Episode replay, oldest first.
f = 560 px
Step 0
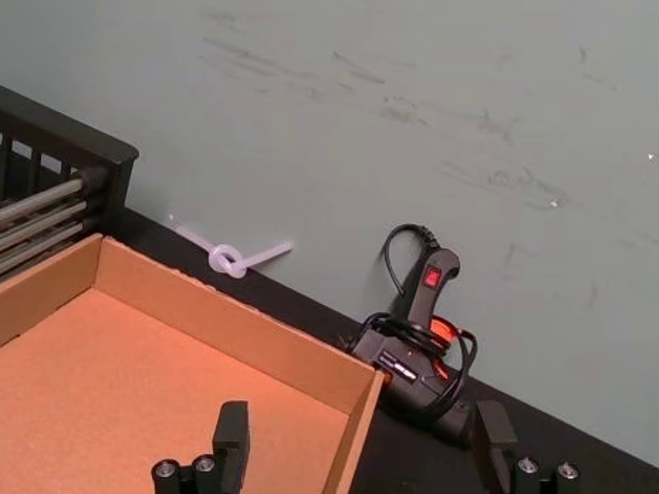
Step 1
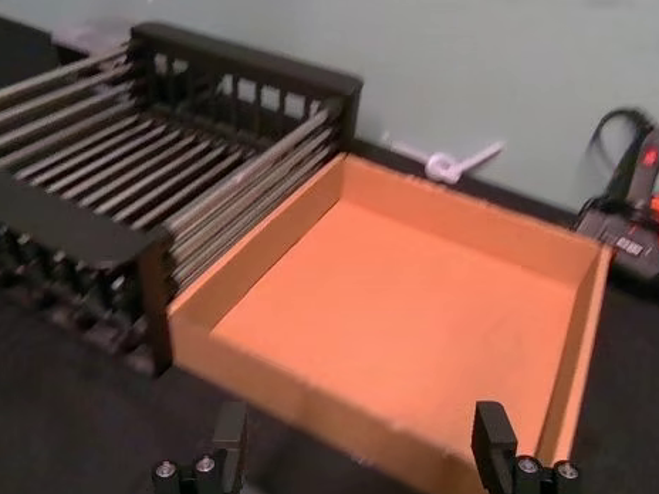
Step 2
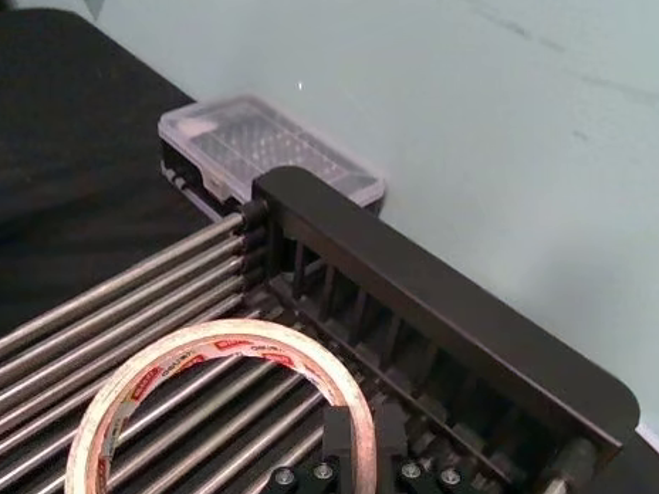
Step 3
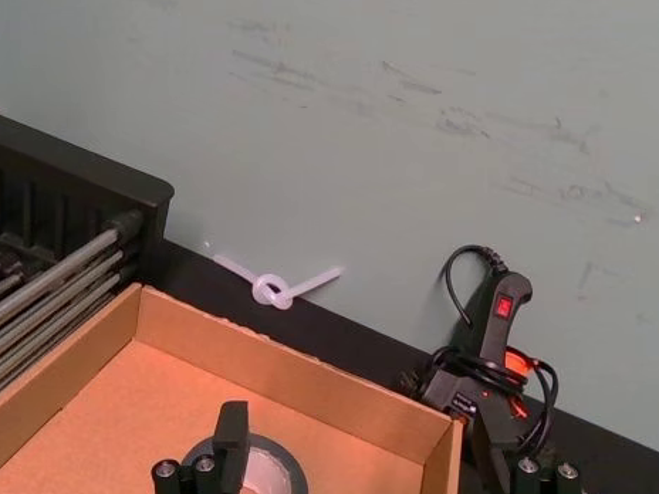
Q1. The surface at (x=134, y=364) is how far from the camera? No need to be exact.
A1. It's roughly 0.32 meters from the lens.

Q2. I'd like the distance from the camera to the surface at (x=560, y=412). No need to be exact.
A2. Its depth is about 0.39 meters.

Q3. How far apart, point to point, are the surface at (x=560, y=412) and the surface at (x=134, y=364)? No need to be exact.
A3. That's roughly 0.29 meters.

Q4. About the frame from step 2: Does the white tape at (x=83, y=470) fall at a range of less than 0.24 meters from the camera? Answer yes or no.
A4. yes

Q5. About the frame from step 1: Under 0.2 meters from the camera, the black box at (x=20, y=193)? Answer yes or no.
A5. no

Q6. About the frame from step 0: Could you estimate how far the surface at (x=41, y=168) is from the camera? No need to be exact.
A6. The surface at (x=41, y=168) sits about 0.39 meters away.

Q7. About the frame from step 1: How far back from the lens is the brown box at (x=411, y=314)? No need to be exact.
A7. I'd say 0.35 meters.

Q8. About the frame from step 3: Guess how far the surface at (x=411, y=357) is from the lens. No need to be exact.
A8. 0.40 meters.

